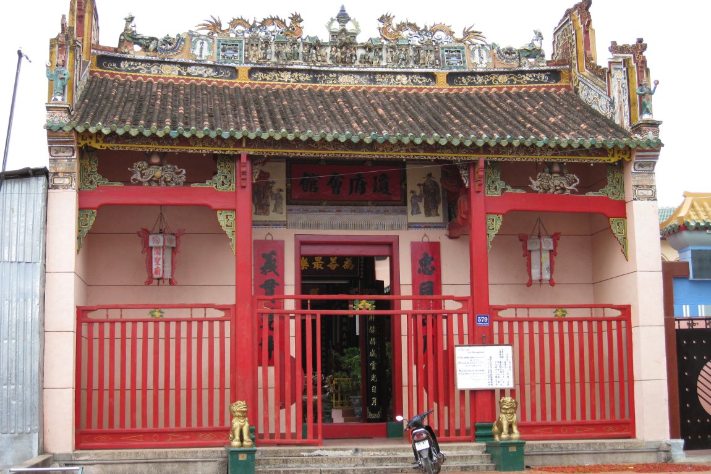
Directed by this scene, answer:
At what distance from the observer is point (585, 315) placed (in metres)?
11.8

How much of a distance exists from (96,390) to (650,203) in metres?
6.96

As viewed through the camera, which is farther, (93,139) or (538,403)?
(538,403)

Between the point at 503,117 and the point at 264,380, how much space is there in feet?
14.3

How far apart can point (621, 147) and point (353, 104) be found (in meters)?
3.32

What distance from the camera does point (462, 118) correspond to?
35.5 ft

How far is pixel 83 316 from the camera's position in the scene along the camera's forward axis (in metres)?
9.55

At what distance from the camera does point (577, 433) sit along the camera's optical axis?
1014 centimetres

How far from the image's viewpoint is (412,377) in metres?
10.1

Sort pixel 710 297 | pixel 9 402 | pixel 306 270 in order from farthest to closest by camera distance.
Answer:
pixel 306 270 → pixel 710 297 → pixel 9 402

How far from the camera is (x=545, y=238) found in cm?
1127

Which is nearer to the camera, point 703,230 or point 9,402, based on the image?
point 9,402

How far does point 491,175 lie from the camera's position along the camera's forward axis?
10.3 m

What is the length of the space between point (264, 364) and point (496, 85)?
5.07 m

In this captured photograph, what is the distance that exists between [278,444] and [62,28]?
5275mm

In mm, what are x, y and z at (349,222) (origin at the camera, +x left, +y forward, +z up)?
(84, 11406, 192)

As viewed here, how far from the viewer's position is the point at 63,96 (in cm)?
950

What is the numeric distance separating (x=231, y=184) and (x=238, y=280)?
3.64ft

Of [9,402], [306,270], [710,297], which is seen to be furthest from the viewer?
[306,270]

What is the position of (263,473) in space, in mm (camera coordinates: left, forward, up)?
(951, 9047, -2436)

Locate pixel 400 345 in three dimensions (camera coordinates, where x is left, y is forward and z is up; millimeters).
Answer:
(-568, 11141, -1379)

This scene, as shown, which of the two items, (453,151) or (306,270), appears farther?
(306,270)

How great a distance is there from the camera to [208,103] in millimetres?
10836
